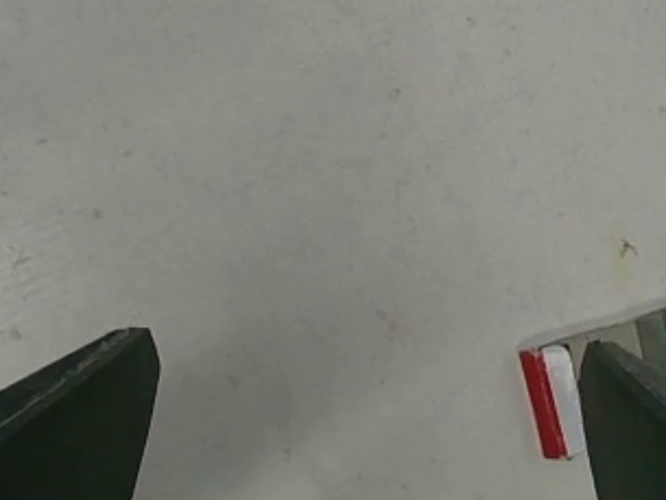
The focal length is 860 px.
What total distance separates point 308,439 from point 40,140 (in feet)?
0.38

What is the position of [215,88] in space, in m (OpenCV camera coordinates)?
(-0.036, -0.049, 0.267)

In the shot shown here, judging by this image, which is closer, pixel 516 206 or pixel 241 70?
pixel 241 70

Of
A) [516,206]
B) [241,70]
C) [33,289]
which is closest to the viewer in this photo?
[33,289]

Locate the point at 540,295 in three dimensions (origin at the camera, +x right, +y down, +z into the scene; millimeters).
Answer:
(73, 16, 297)

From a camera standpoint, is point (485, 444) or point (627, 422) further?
point (485, 444)

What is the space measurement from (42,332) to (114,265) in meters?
0.03

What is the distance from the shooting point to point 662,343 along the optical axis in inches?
12.02

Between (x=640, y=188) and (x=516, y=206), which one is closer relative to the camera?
(x=516, y=206)

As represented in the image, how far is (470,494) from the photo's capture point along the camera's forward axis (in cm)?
27.6

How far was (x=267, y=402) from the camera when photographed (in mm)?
257

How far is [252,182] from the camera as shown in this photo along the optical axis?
266 millimetres

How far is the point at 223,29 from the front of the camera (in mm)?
271

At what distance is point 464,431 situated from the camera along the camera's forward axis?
10.96 inches

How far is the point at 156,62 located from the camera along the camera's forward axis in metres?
0.26

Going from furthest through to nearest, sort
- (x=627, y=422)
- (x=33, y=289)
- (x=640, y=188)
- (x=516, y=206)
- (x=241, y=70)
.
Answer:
(x=640, y=188), (x=516, y=206), (x=241, y=70), (x=33, y=289), (x=627, y=422)

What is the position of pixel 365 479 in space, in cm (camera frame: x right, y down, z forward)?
(1.0, 7.1, 26.4)

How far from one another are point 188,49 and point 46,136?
0.05 m

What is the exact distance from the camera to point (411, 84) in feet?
0.96

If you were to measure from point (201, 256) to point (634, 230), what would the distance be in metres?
0.16

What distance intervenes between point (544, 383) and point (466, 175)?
7.5 centimetres

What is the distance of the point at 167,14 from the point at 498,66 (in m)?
0.12

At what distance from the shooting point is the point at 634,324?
1.005 ft
